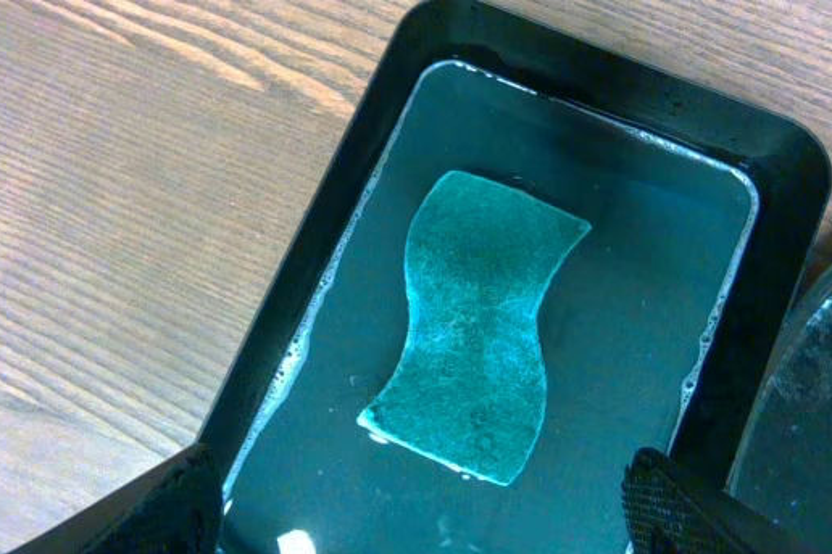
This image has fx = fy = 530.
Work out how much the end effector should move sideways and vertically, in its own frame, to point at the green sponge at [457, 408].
0.014 m to the right; 0.058 m down
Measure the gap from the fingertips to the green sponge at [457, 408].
0.110 m
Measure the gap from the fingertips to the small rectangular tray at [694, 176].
0.210 m
